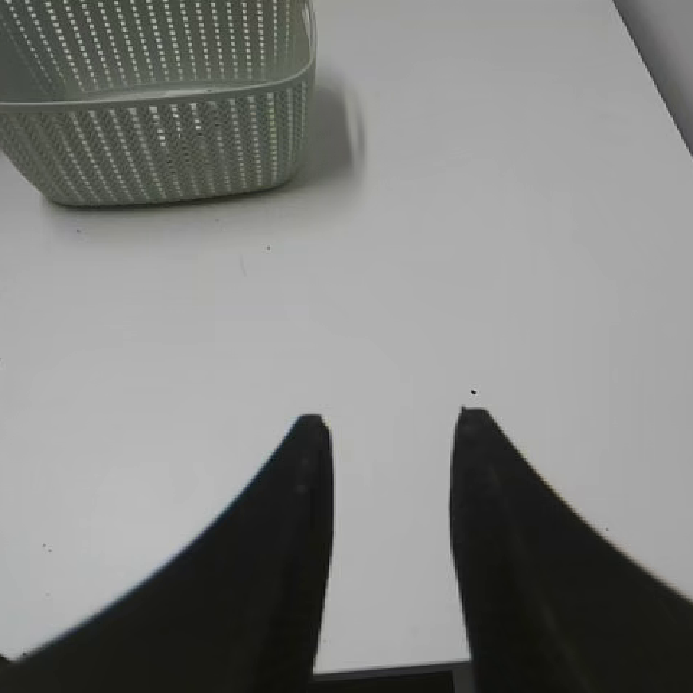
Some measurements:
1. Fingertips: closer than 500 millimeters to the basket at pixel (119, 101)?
yes
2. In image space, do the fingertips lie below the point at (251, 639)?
no
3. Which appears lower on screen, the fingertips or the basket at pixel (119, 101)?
the fingertips
